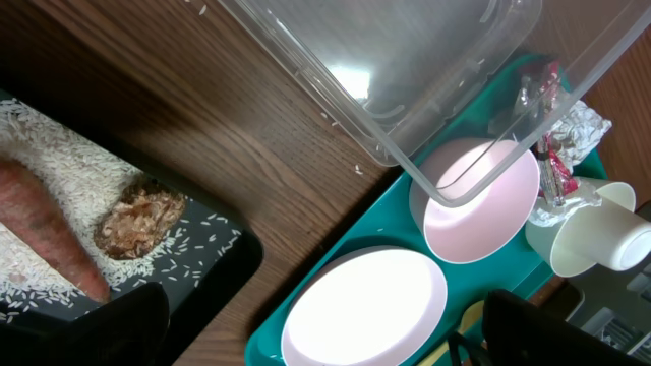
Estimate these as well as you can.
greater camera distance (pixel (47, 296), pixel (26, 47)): pixel (47, 296)
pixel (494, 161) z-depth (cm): 23.2
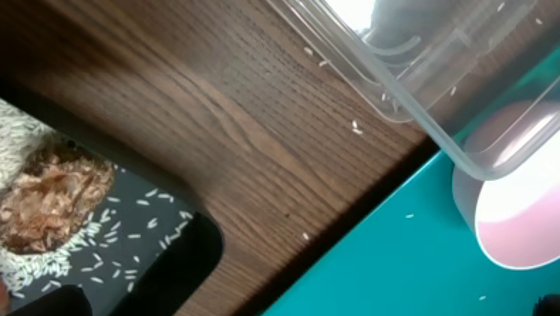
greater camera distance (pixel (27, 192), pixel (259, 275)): pixel (259, 275)
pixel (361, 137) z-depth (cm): 28.9
